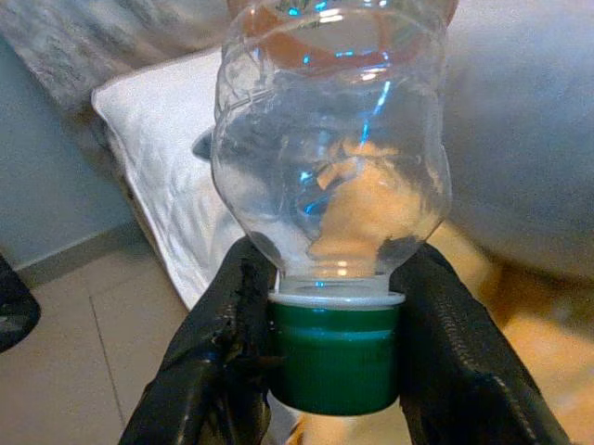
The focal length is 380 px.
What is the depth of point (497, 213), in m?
0.20
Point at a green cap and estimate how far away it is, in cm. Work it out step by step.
Position in the image: (337, 371)
Endpoints: (284, 357), (396, 360)
Apparent span = √((396 - 284)² + (360 - 357)²) = 112 px
True span ≈ 2.1 cm
Depth = focal length × true span / apparent span = 380 × 2.1 / 112 = 7.1 cm
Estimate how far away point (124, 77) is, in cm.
91.7
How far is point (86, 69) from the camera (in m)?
0.88
